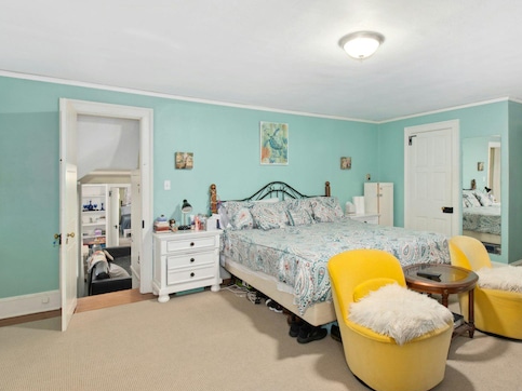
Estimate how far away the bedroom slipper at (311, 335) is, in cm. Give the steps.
Edges: (296, 339), (327, 330)
Actual size parallel to the image plane ≈ 28.3 cm
Size in pixels = √((327 - 296)² + (339 - 330)²) = 32 px
Focal length ≈ 360 px
Depth = focal length · actual size / size in pixels = 360 · 28.3 / 32 = 318.4 cm
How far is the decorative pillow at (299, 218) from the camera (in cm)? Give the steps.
Edges: (288, 217), (312, 217)
Actual size parallel to the image plane ≈ 33.9 cm
Size in pixels = 312 - 288 = 24 px
Depth = focal length · actual size / size in pixels = 360 · 33.9 / 24 = 508.5 cm
